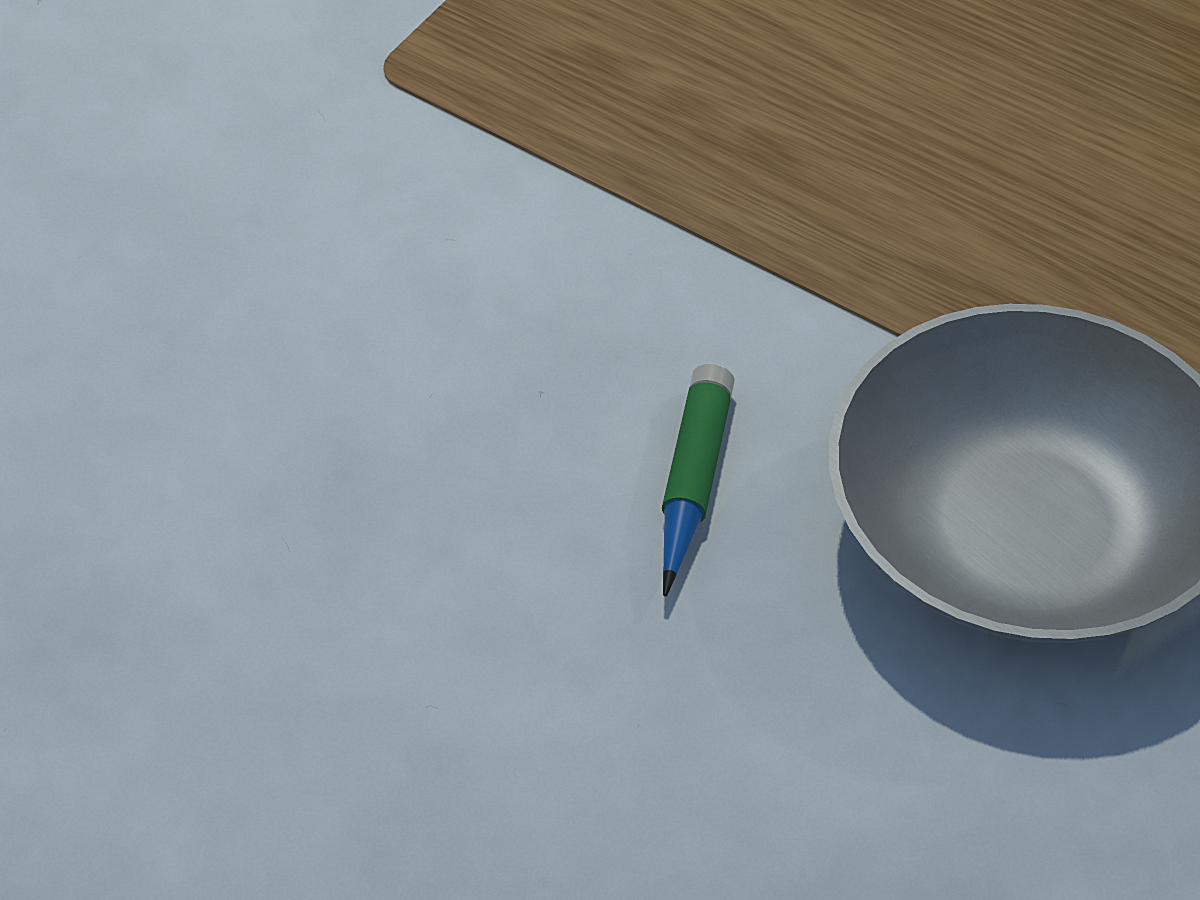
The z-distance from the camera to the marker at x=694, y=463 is 81 cm.
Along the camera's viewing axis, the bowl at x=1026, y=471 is 82 cm out.
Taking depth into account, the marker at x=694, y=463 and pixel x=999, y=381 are 10 cm apart.
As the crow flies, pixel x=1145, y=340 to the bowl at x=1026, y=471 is 6 cm.
